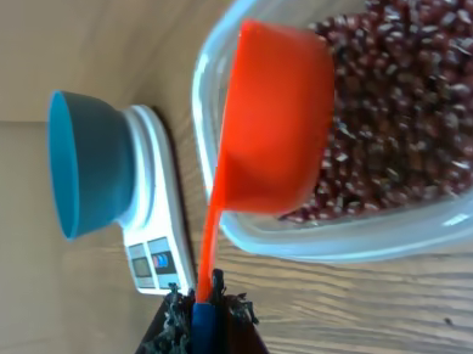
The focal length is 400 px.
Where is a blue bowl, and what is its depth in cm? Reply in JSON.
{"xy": [89, 135], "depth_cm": 38.0}
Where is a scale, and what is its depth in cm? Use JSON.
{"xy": [151, 219], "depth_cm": 42.9}
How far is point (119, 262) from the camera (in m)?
0.626
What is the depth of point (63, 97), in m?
0.391
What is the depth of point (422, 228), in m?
0.112
